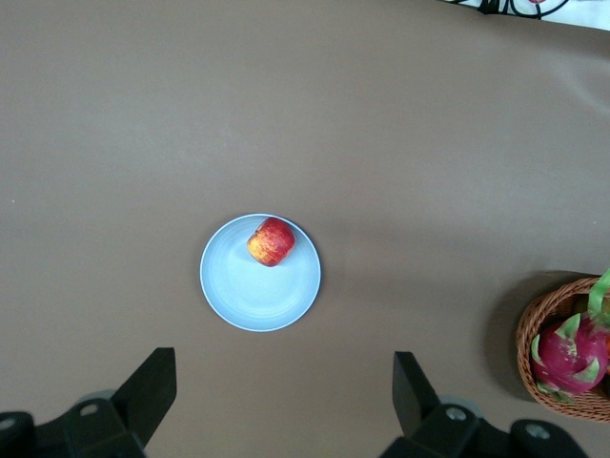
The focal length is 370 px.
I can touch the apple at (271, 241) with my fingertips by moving forty-six millimetres to the left, fifteen millimetres up and three hundred ninety-three millimetres forward.
